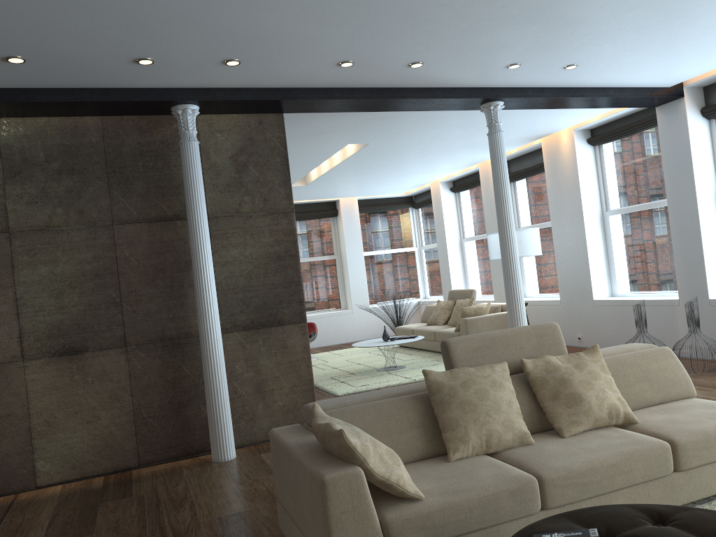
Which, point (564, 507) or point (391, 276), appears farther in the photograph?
point (391, 276)

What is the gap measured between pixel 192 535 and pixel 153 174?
296 cm

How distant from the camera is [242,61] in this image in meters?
4.50

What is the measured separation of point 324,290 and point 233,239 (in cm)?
773

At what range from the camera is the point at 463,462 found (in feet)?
9.94

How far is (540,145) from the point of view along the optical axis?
9342 mm

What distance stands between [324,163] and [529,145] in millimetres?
3113

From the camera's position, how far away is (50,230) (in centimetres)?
492

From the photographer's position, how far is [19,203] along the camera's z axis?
15.9 ft

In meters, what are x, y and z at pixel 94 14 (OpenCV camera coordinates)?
(-1.49, -1.44, 3.51)

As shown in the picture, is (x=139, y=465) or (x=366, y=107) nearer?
(x=139, y=465)

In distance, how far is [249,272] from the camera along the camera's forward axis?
5.45 meters

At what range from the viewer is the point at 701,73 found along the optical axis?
625 centimetres

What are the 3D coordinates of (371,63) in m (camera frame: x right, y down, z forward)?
(0.11, -1.60, 4.86)

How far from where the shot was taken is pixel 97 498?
441cm

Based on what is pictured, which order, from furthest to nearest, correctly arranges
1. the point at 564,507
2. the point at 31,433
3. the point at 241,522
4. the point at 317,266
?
the point at 317,266 > the point at 31,433 > the point at 241,522 > the point at 564,507

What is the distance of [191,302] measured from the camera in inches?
207

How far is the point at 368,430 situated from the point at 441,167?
25.3 feet

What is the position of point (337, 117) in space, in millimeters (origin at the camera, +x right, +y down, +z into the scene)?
(-212, -1547, 6366)

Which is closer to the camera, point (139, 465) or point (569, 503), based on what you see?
point (569, 503)

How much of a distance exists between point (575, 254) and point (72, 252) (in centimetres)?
647

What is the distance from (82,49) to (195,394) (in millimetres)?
2798

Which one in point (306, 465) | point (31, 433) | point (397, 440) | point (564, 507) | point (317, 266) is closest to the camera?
point (306, 465)
